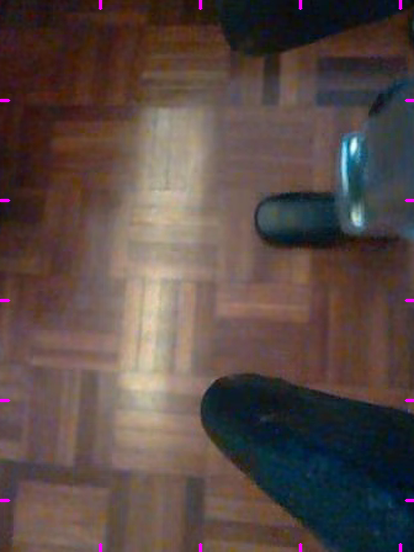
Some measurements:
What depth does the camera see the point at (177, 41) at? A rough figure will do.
69 cm
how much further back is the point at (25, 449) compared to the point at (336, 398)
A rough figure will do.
58 cm
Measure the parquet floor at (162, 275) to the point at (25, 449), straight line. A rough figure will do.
29 cm
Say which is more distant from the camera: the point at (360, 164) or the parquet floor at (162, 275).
the parquet floor at (162, 275)
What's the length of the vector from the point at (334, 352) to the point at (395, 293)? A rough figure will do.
11 cm
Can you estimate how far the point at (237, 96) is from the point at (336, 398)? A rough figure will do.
65 cm
